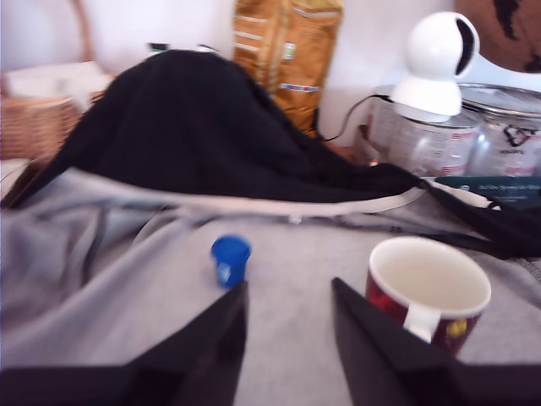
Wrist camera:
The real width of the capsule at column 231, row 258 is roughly 3.0 cm.
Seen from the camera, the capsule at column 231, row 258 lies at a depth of 34.3 cm.
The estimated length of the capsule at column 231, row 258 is 5.0 cm.
